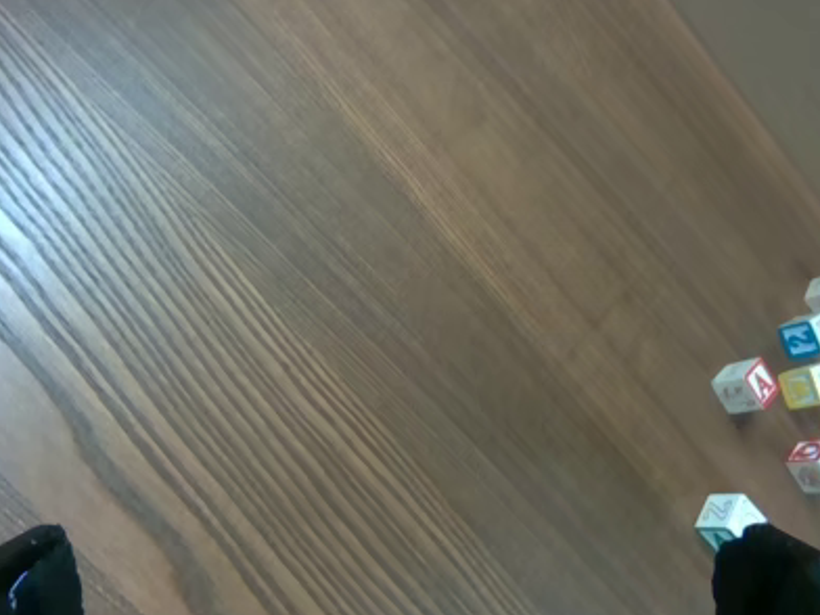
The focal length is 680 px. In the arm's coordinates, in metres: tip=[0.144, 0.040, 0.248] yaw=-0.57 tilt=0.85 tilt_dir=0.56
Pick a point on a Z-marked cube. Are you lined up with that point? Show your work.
Z-marked cube: pixel (731, 515)
Spot straight below the gripper: (161, 532)
Error right in the picture ≈ 0.372 m
Error up in the picture ≈ 0.014 m
Picture right, in the arm's axes = (cos(yaw), sin(yaw)) = (cos(-0.57), sin(-0.57)) = (0.842, -0.540)
Picture up, in the arm's axes = (-sin(yaw), cos(yaw)) = (0.540, 0.842)
Move = error right × picture right + error up × picture up = 0.372 × (0.842, -0.540) + 0.014 × (0.540, 0.842) = (0.321, -0.189) m
Target = tip + move = (0.144, 0.040) + (0.321, -0.189) = (0.465, -0.149) m
Length of the move = √(0.321² + (-0.189)²) = 0.373 m
Lined up (within 0.02 m)? 0.373 ≥ 0.02, so no
